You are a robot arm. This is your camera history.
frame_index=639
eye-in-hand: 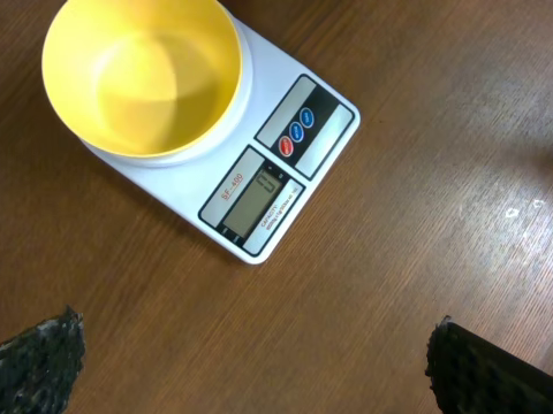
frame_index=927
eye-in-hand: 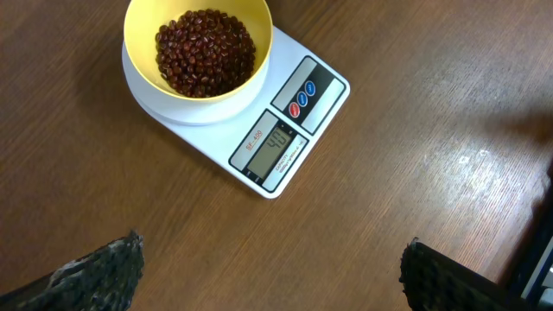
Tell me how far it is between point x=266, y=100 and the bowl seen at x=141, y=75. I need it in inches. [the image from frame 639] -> 3.7 inches
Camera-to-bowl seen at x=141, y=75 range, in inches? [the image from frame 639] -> 10.4 inches
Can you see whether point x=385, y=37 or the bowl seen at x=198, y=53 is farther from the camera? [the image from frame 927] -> point x=385, y=37
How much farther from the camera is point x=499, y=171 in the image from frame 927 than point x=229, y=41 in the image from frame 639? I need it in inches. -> 3.0 inches
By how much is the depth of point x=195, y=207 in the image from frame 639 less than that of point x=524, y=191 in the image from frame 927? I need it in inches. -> 1.6 inches
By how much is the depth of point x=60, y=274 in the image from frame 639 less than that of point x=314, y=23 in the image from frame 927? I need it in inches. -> 1.8 inches
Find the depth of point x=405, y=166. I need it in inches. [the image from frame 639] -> 12.6 inches
